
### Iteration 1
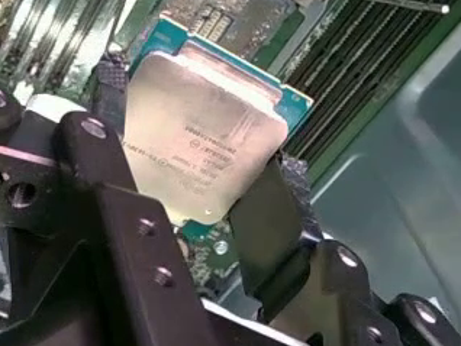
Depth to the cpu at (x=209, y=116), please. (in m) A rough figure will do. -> 0.14m
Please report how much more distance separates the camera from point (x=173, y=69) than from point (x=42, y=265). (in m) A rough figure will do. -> 0.04m

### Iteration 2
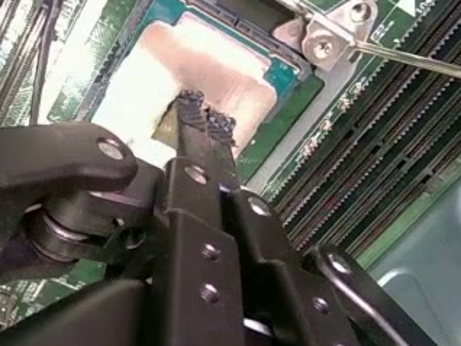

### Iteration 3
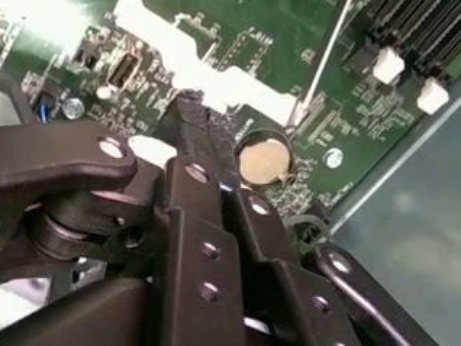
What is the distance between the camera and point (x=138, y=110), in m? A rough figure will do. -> 0.21m
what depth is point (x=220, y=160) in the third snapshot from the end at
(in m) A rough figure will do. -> 0.15m
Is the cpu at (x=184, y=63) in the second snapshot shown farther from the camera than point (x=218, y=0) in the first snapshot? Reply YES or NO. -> NO
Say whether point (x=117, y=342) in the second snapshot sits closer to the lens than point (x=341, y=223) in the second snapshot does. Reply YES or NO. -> YES
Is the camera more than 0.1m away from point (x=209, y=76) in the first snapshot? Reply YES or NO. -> YES
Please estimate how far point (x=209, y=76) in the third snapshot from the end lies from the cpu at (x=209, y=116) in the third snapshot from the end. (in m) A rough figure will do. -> 0.01m
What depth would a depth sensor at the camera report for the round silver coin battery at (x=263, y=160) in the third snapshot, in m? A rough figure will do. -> 0.22m
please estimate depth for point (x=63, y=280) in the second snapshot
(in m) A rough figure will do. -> 0.20m
